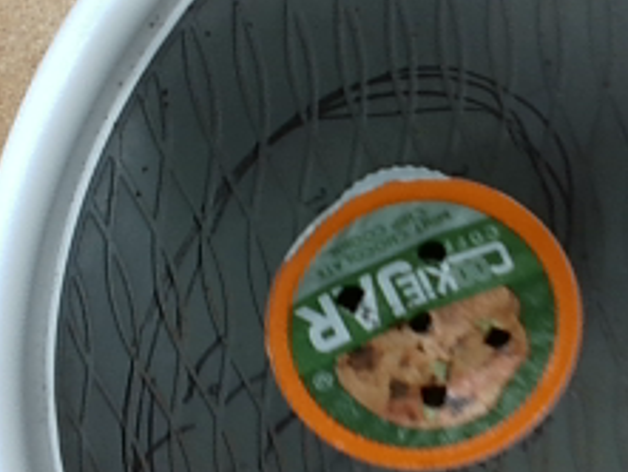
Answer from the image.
In this image, the depth of pixel x=569, y=135 is roughly one hundred seventy-four millimetres.
The distance between the lens and pixel x=493, y=9 is one hundred sixty-eight millimetres.
Along the camera's viewing axis, pixel x=316, y=89 is one hundred seventy-four millimetres out.
